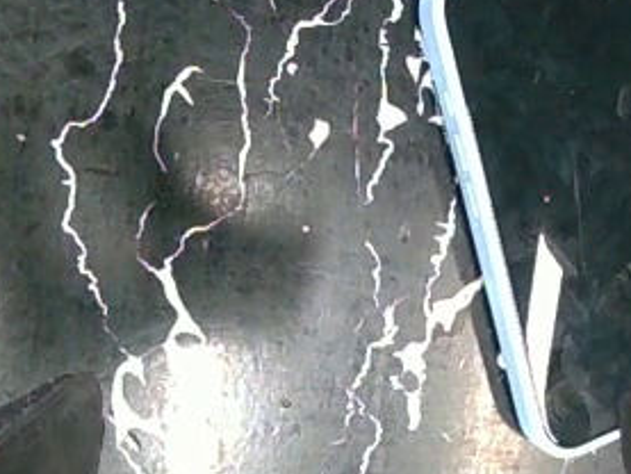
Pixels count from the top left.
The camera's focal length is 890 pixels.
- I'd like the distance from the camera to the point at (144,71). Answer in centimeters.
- Approx. 22.8 centimeters.
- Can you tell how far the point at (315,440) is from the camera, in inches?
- Approx. 9.9 inches.
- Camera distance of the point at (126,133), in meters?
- Approx. 0.228 meters.
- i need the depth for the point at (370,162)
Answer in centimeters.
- Approx. 24.8 centimeters.
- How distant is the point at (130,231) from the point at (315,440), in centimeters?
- Approx. 7.9 centimeters.
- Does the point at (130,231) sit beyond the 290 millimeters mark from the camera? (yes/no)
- No.
